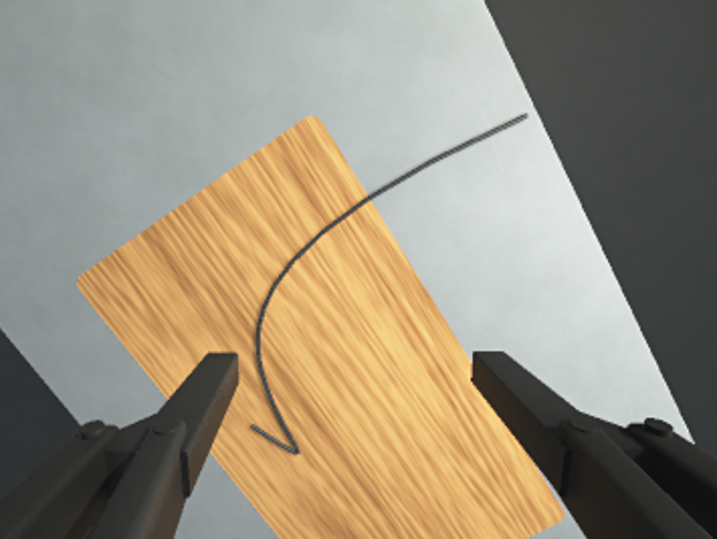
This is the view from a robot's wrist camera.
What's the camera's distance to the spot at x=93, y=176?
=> 332 millimeters
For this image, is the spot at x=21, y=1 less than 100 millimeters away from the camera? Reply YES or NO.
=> NO
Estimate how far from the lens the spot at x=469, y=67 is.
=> 344 millimeters
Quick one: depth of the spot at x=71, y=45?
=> 310 millimeters
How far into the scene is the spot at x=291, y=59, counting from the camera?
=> 329 millimeters
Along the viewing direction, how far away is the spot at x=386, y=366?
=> 393 millimeters
